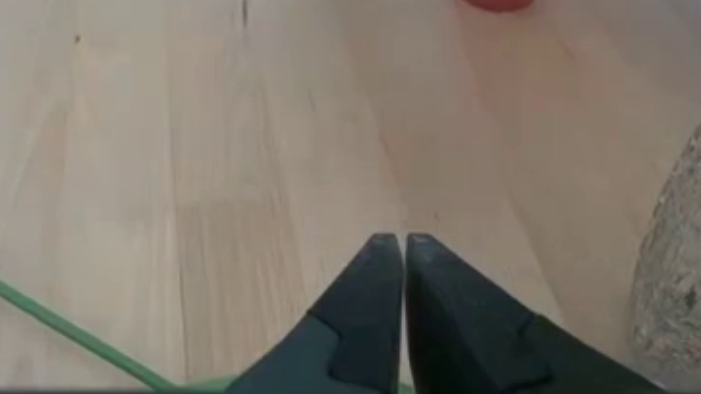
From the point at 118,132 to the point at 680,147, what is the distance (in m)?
0.261

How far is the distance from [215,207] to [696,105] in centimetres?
23.9

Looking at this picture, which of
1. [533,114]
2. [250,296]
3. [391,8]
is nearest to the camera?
[250,296]

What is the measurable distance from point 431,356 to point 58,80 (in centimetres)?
27.2

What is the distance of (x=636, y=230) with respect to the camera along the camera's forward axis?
267 mm

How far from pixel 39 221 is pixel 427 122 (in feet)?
0.571

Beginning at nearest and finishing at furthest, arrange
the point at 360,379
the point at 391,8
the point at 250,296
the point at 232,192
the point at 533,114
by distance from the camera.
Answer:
the point at 360,379 → the point at 250,296 → the point at 232,192 → the point at 533,114 → the point at 391,8

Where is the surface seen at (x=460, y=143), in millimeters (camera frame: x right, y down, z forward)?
(51, -25, 290)

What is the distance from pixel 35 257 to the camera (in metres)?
0.246

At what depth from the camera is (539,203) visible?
27.2cm

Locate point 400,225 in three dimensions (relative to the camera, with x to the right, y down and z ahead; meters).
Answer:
(0.021, 0.011, 0.262)

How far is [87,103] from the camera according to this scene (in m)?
0.293

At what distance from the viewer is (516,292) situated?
0.247 m

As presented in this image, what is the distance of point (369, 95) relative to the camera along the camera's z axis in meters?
0.304

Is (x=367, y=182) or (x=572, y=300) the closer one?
(x=572, y=300)

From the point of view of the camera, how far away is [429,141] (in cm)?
28.9

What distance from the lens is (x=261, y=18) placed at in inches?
13.12

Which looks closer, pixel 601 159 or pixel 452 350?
pixel 452 350

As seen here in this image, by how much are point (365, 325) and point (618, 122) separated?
26.7 cm

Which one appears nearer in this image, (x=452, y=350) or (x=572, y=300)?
(x=452, y=350)

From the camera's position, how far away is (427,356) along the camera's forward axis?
0.091 meters

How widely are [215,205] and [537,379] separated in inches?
8.48

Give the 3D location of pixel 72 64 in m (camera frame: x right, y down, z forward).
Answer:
(-0.138, -0.066, 0.307)
